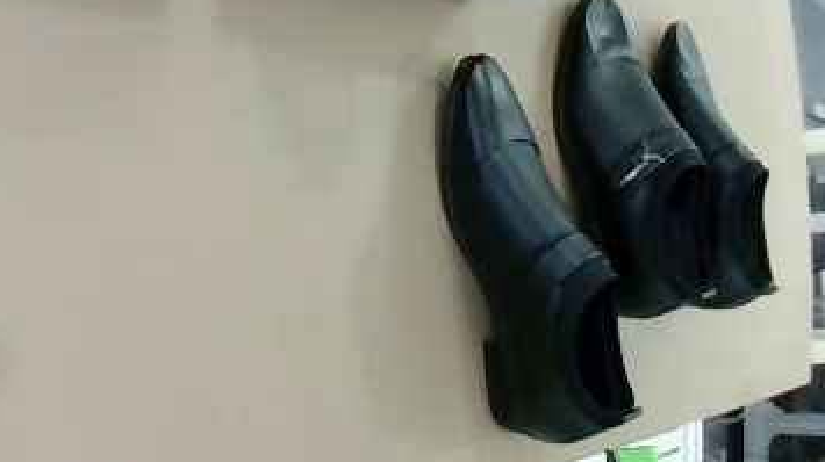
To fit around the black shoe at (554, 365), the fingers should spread 8.0 cm.
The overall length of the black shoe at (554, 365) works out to 26.7 cm.
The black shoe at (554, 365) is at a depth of 52.7 cm.
